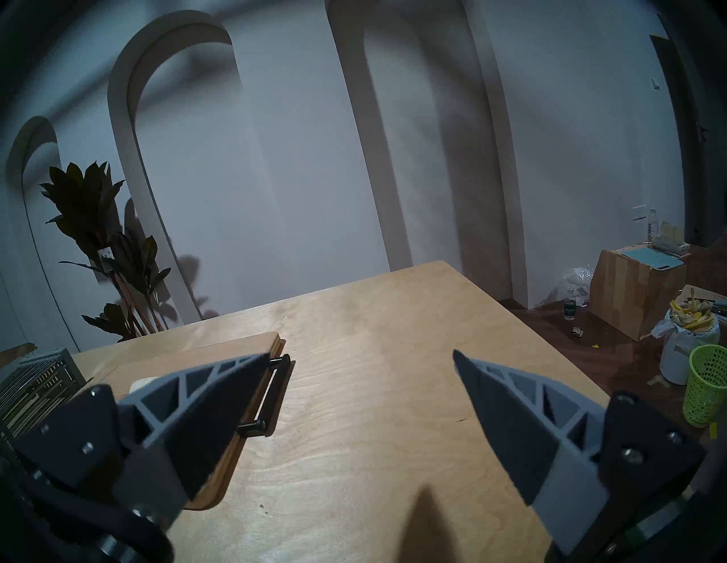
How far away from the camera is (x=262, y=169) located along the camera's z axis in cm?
152.8

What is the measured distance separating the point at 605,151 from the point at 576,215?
1.442ft

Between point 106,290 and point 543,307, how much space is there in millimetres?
2730

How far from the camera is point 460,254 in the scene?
5.682ft

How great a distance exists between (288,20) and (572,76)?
155.0cm

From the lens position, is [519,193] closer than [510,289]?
Yes

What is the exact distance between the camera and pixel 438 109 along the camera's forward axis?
1.468m

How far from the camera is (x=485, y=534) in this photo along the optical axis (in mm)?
128

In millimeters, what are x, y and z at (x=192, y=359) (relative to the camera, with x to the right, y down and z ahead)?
(-248, 113, 389)

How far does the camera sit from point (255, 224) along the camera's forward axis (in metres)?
1.624

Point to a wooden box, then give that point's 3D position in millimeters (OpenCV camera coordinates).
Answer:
(633,295), at (1279, 59, 1080)

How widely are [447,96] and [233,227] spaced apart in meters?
1.459

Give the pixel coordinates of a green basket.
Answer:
(705, 386)

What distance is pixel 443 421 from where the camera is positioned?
214 millimetres

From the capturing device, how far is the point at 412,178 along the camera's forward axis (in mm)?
1584

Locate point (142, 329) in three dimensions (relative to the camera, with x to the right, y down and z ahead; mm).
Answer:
(-1289, 277, 1494)

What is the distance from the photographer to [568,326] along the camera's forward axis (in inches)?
53.94

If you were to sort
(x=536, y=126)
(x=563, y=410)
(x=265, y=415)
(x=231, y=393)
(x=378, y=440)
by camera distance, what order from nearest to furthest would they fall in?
(x=563, y=410) < (x=231, y=393) < (x=378, y=440) < (x=265, y=415) < (x=536, y=126)

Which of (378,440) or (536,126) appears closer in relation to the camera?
(378,440)
